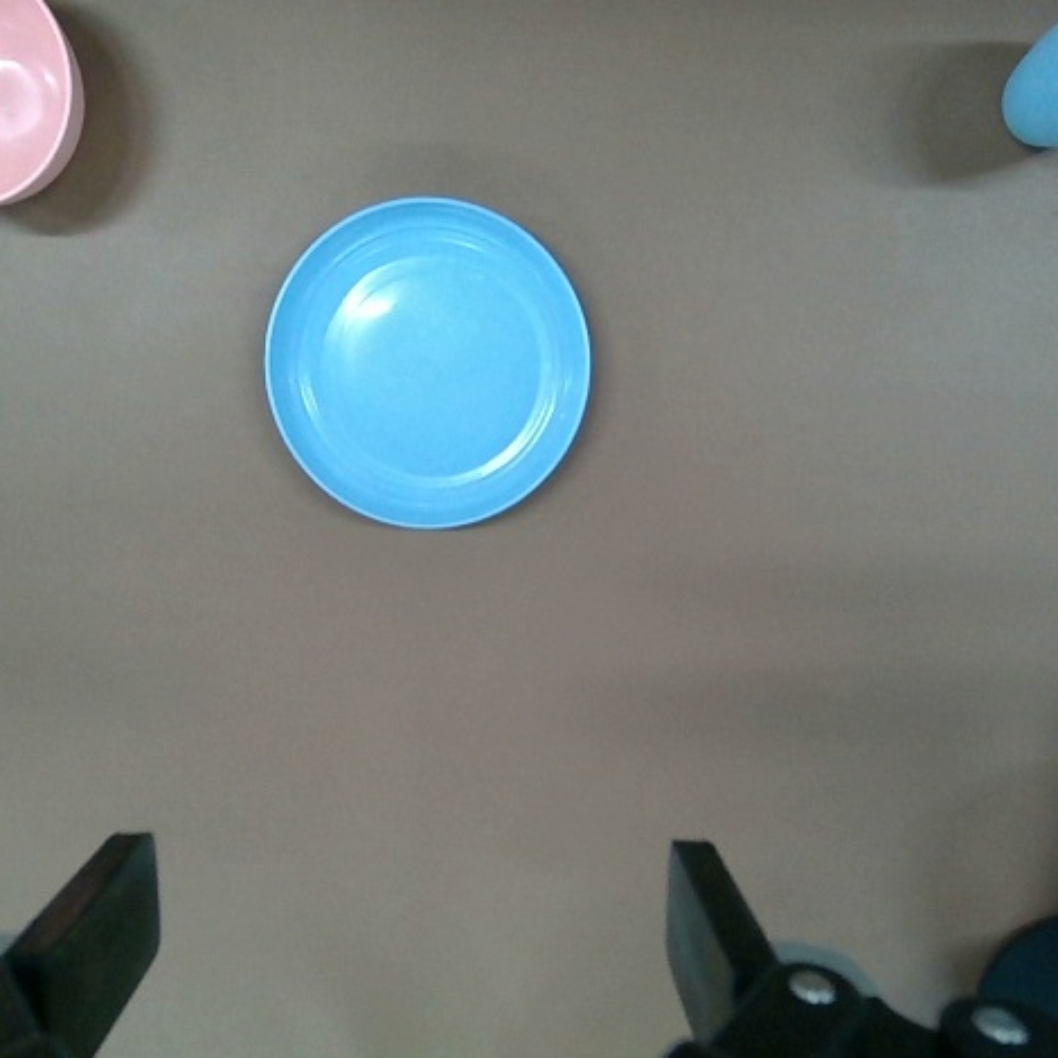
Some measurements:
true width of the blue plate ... 199 mm.
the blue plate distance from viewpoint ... 547 mm.
